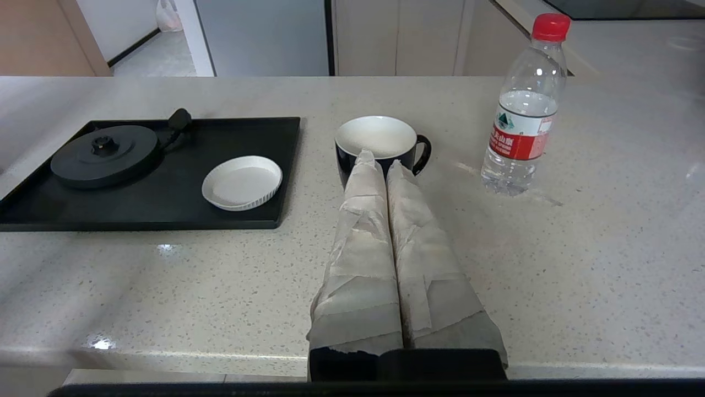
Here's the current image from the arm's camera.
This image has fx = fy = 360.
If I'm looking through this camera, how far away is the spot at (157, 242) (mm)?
404 mm
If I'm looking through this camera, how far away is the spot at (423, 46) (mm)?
1766 mm
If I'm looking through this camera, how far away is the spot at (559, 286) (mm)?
357 mm
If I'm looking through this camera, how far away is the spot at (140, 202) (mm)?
450 mm
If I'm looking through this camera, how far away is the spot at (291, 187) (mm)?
471 mm
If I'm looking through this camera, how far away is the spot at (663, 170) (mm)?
485 mm
